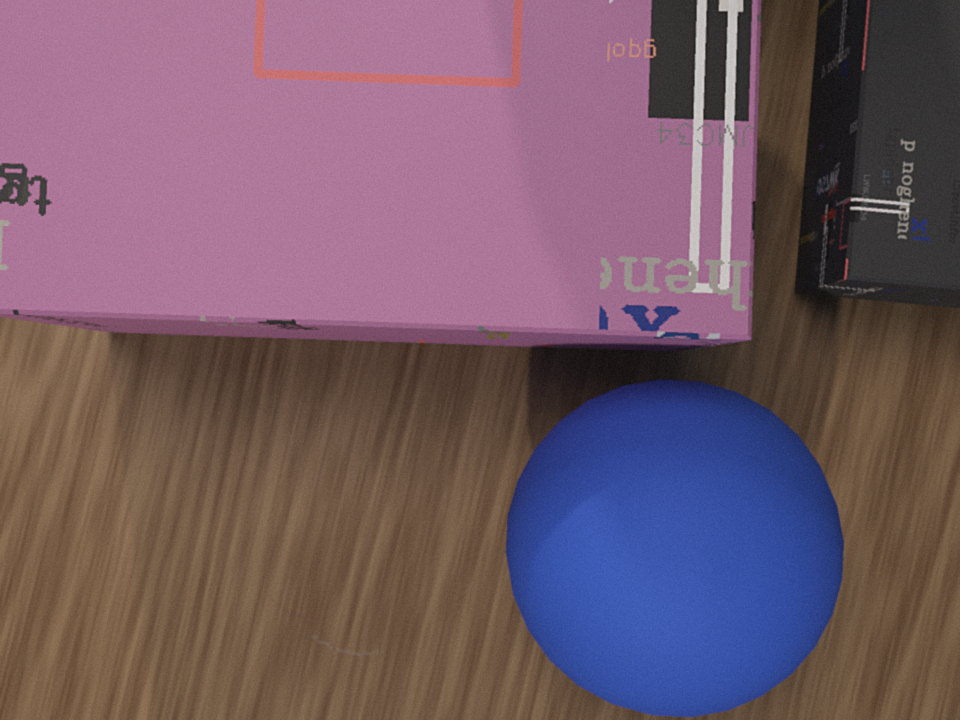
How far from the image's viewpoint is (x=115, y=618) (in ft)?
0.909

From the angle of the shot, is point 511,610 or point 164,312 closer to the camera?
point 164,312

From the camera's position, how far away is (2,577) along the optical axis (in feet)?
0.909

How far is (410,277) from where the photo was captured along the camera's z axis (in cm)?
20.2

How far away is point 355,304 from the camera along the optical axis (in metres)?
0.202

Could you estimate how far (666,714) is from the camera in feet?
0.760

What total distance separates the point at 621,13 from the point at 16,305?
0.367 feet

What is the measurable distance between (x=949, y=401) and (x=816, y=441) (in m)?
0.032

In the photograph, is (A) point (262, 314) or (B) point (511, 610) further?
(B) point (511, 610)

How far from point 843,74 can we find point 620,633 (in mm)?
126

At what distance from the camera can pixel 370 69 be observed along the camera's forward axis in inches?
7.99

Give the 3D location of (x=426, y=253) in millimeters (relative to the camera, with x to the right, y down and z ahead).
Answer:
(-9, -18, 203)

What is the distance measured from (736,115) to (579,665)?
104 mm

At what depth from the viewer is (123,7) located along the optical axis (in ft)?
0.666

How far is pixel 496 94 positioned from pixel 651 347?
0.076 m

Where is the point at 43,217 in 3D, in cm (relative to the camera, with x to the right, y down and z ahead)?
(-7.3, -2.4, 20.2)

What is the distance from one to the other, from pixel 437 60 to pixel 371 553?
0.399ft

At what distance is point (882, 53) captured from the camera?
0.792 feet

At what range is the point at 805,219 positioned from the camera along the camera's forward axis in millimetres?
275

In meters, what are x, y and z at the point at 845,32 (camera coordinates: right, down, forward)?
(0.077, -0.069, 0.256)

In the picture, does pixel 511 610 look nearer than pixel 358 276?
No
